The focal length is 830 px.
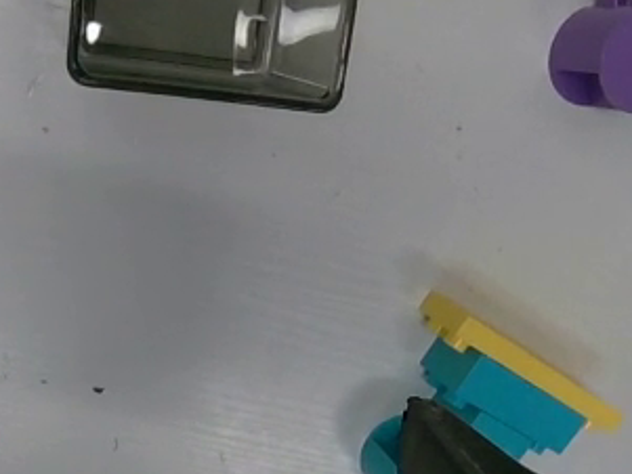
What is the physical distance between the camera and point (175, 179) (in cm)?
30.5

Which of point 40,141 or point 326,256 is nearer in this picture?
point 40,141

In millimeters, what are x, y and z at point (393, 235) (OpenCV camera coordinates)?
(30, 0, 341)

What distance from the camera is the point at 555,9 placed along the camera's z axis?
341 millimetres

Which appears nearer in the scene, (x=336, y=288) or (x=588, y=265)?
(x=336, y=288)

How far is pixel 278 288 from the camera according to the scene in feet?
1.079

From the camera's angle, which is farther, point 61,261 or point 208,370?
point 208,370

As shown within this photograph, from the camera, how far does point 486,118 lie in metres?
0.342

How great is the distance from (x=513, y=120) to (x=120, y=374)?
18.5 cm

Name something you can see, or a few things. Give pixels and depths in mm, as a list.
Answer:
- yellow plate (517, 365): 338 mm
- teal brick (498, 410): 340 mm
- smoky bin (202, 49): 297 mm

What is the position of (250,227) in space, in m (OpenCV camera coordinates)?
(-0.025, -0.003, 0.319)

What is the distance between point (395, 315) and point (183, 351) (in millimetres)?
90

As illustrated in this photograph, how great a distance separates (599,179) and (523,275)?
5.0 cm

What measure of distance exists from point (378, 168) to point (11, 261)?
145 millimetres

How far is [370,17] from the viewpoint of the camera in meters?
0.316

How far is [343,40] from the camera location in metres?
0.315

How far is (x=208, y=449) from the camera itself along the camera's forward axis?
0.335 meters

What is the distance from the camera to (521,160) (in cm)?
35.2
